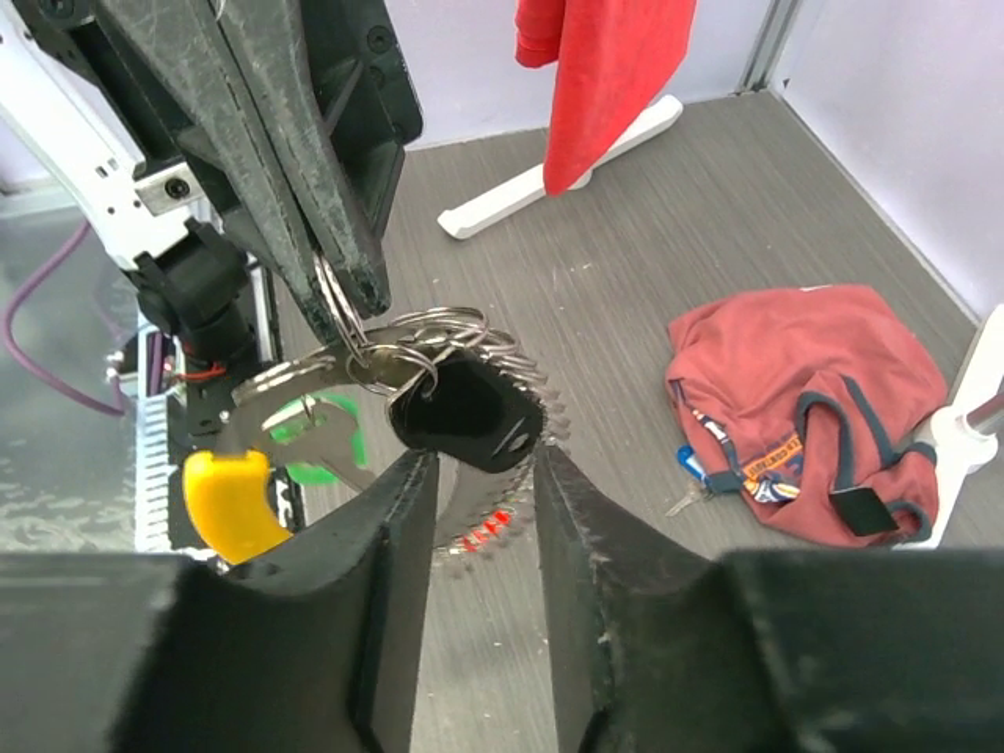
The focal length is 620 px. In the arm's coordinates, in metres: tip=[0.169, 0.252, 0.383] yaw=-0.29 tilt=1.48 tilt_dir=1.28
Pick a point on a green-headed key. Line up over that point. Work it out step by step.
Green-headed key: pixel (347, 421)
Spot straight below the gripper: (484, 457)
Error right in the picture ≈ -0.029 m
Error up in the picture ≈ -0.004 m
Picture right, in the arm's axes = (cos(yaw), sin(yaw)) = (cos(-0.29), sin(-0.29)) = (0.958, -0.286)
Picture up, in the arm's axes = (-sin(yaw), cos(yaw)) = (0.286, 0.958)
Move = error right × picture right + error up × picture up = -0.029 × (0.958, -0.286) + (-0.004) × (0.286, 0.958) = (-0.029, 0.004) m
New position = tip + move = (0.169, 0.252) + (-0.029, 0.004) = (0.140, 0.256) m
Distance to move = √((-0.029)² + 0.004²) = 0.029 m
Lined up already (within 0.02 m)? 0.029 ≥ 0.02, so no
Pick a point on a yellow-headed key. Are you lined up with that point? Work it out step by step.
Yellow-headed key: pixel (232, 502)
Spot straight below the gripper: (484, 457)
Error right in the picture ≈ -0.056 m
Error up in the picture ≈ -0.015 m
Picture right, in the arm's axes = (cos(yaw), sin(yaw)) = (cos(-0.29), sin(-0.29)) = (0.958, -0.286)
Picture up, in the arm's axes = (-sin(yaw), cos(yaw)) = (0.286, 0.958)
Move = error right × picture right + error up × picture up = -0.056 × (0.958, -0.286) + (-0.015) × (0.286, 0.958) = (-0.058, 0.002) m
New position = tip + move = (0.169, 0.252) + (-0.058, 0.002) = (0.111, 0.254) m
Distance to move = √((-0.058)² + 0.002²) = 0.058 m
Lined up (within 0.02 m)? 0.058 ≥ 0.02, so no
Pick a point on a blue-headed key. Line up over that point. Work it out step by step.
Blue-headed key: pixel (691, 461)
Spot straight below the gripper: (484, 457)
Error right in the picture ≈ 0.192 m
Error up in the picture ≈ 0.181 m
Picture right, in the arm's axes = (cos(yaw), sin(yaw)) = (cos(-0.29), sin(-0.29)) = (0.958, -0.286)
Picture up, in the arm's axes = (-sin(yaw), cos(yaw)) = (0.286, 0.958)
Move = error right × picture right + error up × picture up = 0.192 × (0.958, -0.286) + 0.181 × (0.286, 0.958) = (0.236, 0.118) m
New position = tip + move = (0.169, 0.252) + (0.236, 0.118) = (0.405, 0.370) m
Distance to move = √(0.236² + 0.118²) = 0.264 m
Lined up already (within 0.02 m)? 0.264 ≥ 0.02, so no
